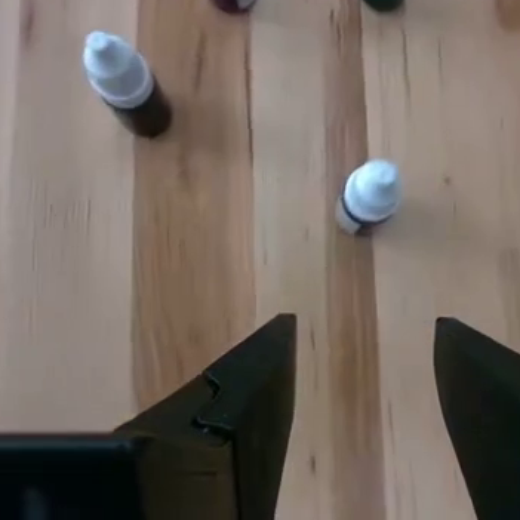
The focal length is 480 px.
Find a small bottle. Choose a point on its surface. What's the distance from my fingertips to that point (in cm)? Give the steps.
Where the fingertips would meet: pixel (375, 341), depth ≈ 11.0 cm
Small bottle: pixel (122, 77), depth ≈ 14.2 cm
Forward = object depth − fingertip depth = 14.2 − 11.0 = 3.2 cm
Right of the fingertips ≈ -7.2 cm
Down from the fingertips ≈ -7.3 cm
Straight-line distance = √(forward² + right² + down²) = √(3.2² + (-7.2)² + (-7.3)²) = 10.7 cm
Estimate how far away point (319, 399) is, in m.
0.17
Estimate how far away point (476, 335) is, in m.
0.10
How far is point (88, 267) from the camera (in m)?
0.17
